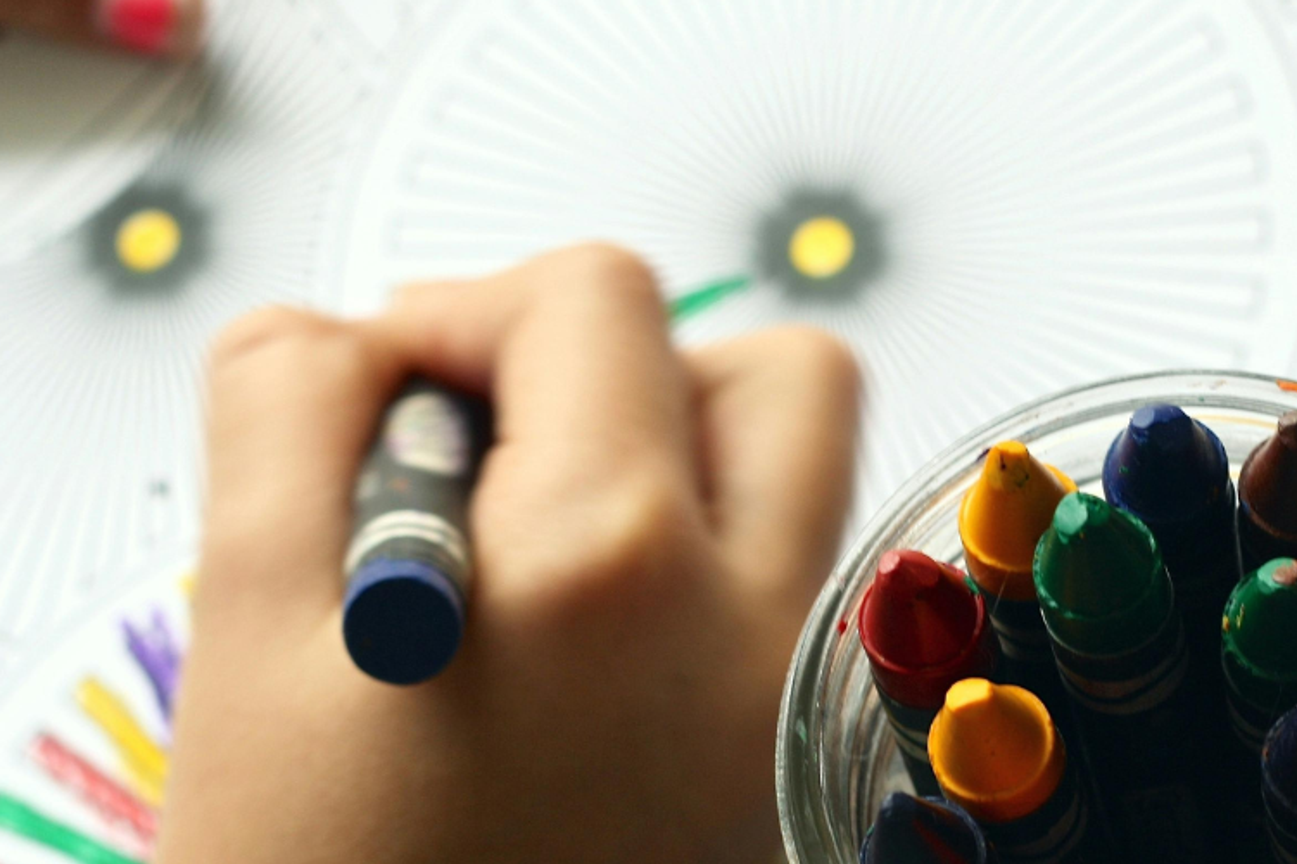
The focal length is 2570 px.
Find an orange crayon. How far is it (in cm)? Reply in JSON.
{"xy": [1011, 555], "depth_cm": 21.2}
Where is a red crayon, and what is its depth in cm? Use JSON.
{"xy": [921, 645], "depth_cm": 20.7}
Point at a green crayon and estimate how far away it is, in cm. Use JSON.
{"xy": [1280, 648], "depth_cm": 20.3}
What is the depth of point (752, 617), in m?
0.283
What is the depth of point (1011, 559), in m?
0.212
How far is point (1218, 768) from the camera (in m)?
0.228
